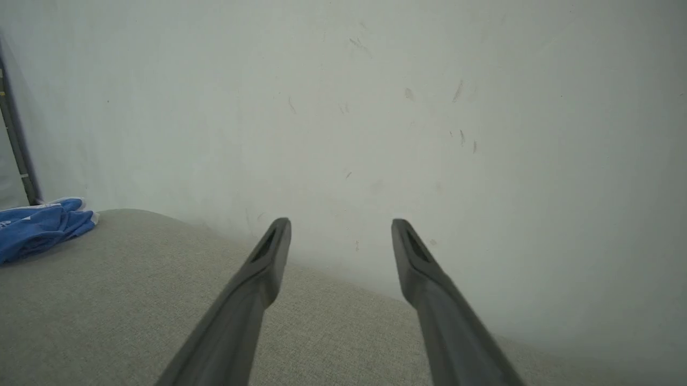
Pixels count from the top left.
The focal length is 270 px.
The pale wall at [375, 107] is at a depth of 38 cm.
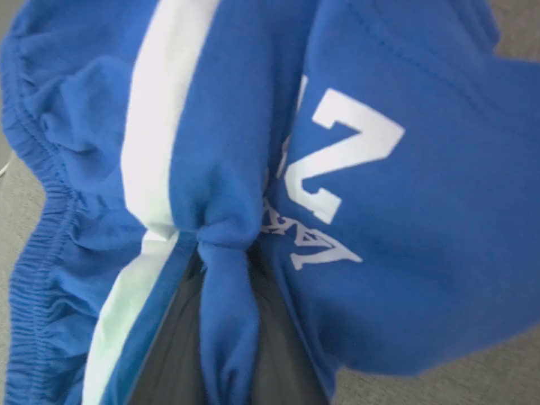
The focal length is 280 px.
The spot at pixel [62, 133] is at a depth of 12 cm.
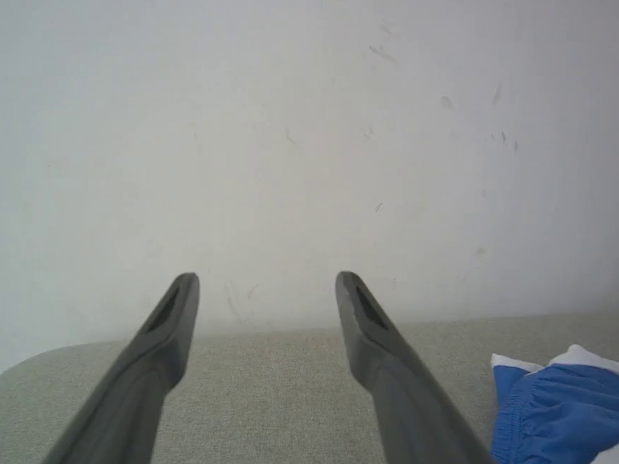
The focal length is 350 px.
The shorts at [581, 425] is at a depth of 23 cm.
